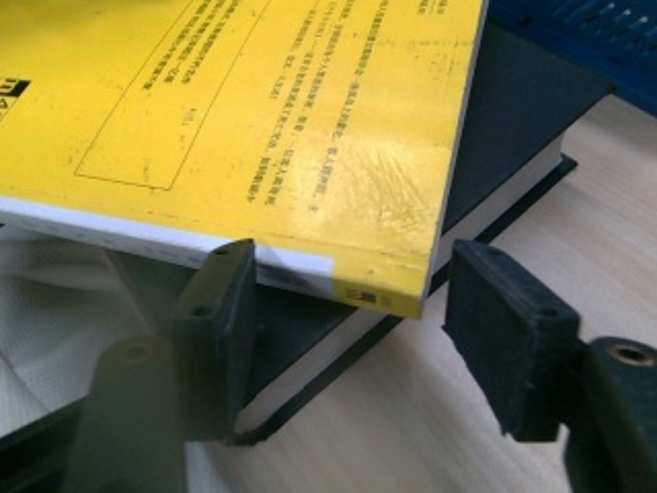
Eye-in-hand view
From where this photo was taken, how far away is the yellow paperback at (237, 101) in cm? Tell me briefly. Roughly 11.7 centimetres.
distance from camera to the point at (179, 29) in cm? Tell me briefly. 15.1 centimetres.
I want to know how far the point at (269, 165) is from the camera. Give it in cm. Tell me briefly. That's 10.1 centimetres.
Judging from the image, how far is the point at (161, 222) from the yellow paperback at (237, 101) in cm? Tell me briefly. I'd say 4.0 centimetres.
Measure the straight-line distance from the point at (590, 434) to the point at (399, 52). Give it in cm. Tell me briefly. Straight line: 9.2 centimetres.
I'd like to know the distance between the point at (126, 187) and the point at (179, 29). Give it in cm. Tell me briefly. My estimate is 6.5 centimetres.
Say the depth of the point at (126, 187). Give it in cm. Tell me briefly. Roughly 12.3 centimetres.
